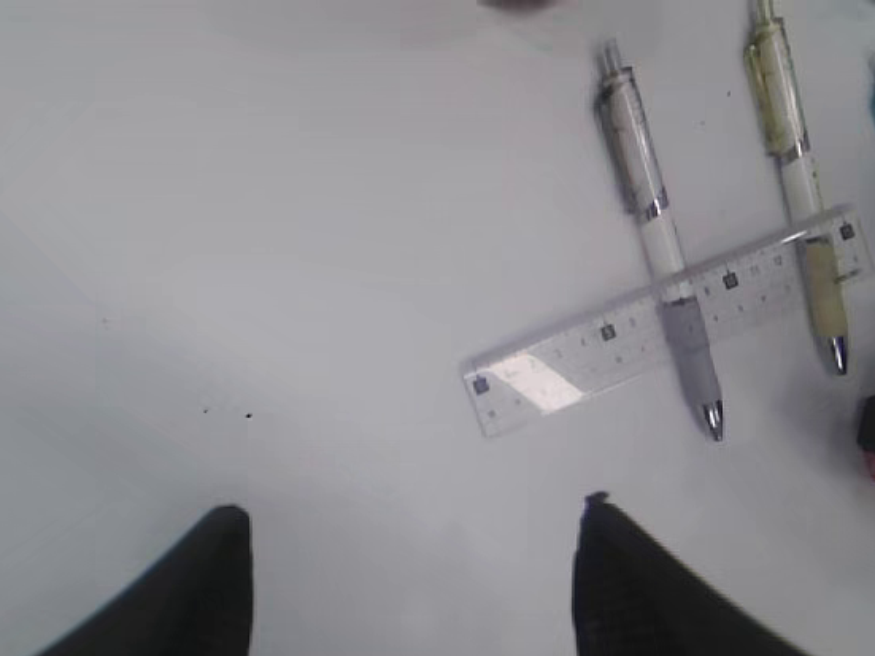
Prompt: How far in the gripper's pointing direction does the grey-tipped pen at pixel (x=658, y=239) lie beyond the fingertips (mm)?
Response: 173mm

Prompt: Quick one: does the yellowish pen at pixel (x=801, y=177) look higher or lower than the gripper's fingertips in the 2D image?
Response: higher

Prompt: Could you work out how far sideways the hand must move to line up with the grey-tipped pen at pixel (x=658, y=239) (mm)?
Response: right: 87mm

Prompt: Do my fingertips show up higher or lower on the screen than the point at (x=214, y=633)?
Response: higher

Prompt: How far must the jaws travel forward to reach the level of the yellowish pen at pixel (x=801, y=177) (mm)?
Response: 199mm

